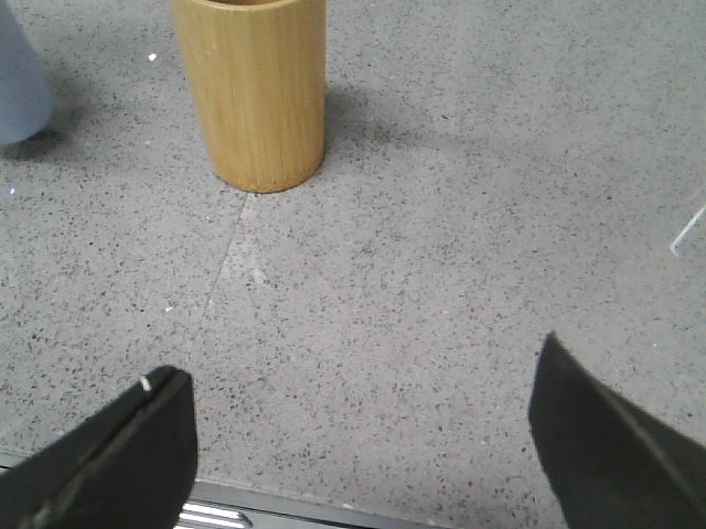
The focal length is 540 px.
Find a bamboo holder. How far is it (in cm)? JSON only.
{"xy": [254, 54], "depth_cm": 26.9}
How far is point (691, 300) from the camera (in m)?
0.322
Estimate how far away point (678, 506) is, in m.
0.066
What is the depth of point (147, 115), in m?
0.394
